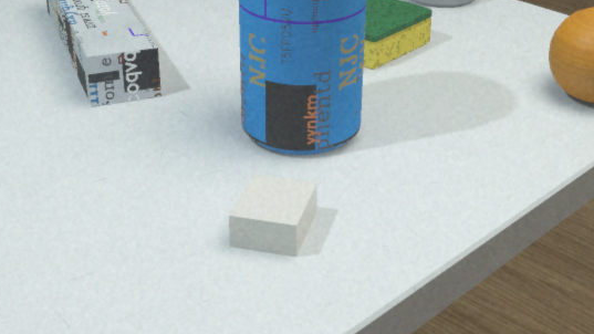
Estimate, in the real 3D scene, the distance from the jar seen at (302, 20) to the box seen at (102, 35).
A: 34 cm
B: 66 cm
C: 17 cm
D: 9 cm

C

distance camera the surface at (231, 45)
A: 70 cm
B: 147 cm

A

Which one's further back, the box seen at (102, 35) or the jar seen at (302, 20)?
A: the jar
B: the box

B

Along the viewing direction, how far away is the surface at (361, 53)?
A: 54 cm
B: 34 cm
C: 14 cm
D: 22 cm

A

distance camera the surface at (362, 25)
A: 116 cm
B: 53 cm

B

